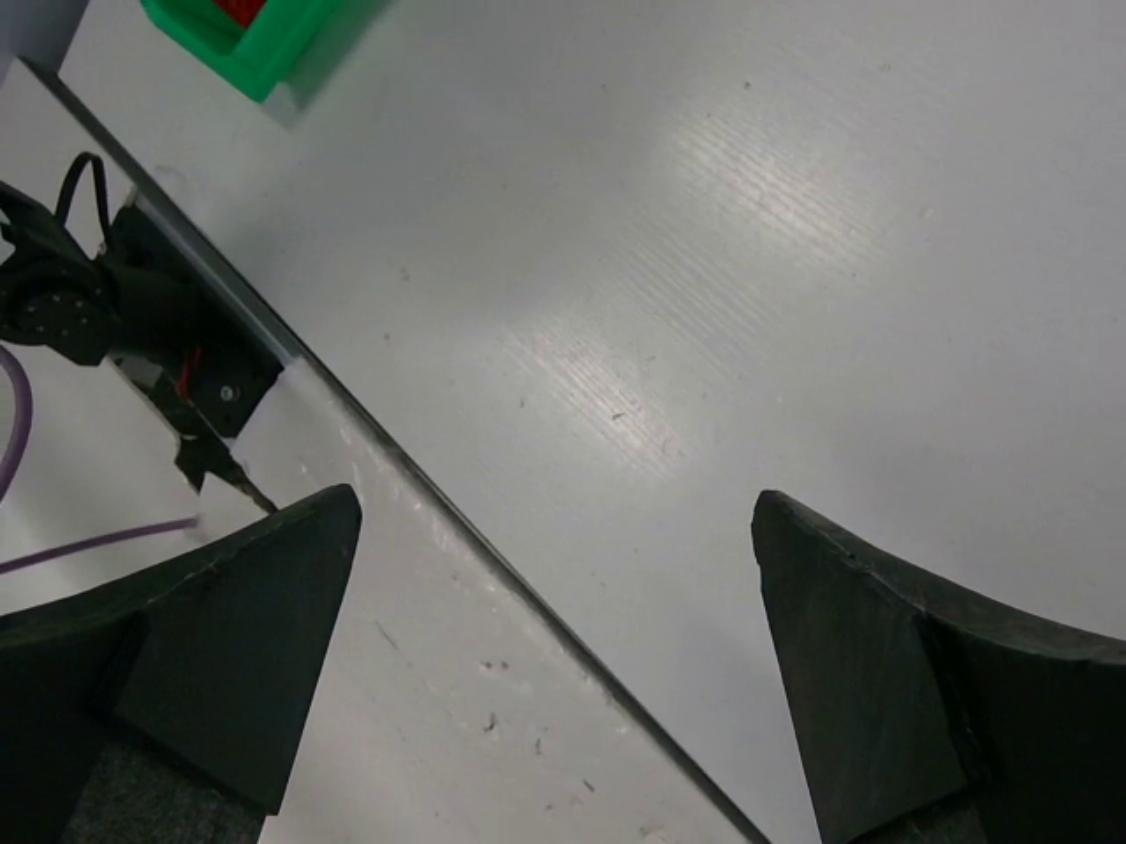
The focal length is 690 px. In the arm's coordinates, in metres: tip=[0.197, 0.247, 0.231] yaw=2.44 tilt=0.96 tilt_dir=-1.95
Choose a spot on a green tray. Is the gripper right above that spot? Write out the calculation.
Green tray: pixel (255, 57)
Where the gripper would land: (749, 462)
Error right in the image ~ -0.287 m
Error up in the image ~ 0.246 m
Image right, in the arm's axes = (cos(yaw), sin(yaw)) = (cos(2.44), sin(2.44)) = (-0.764, 0.645)
Image up, in the arm's axes = (-sin(yaw), cos(yaw)) = (-0.645, -0.764)
Move = error right * image right + error up * image up = -0.287 * (-0.764, 0.645) + 0.246 * (-0.645, -0.764) = (0.061, -0.373) m
Goal = tip + move = (0.197, 0.247) + (0.061, -0.373) = (0.258, -0.126) m
Distance to move = sqrt(0.061**2 + (-0.373)**2) = 0.378 m
Lined up (within 0.02 m)? 0.378 >= 0.02, so no
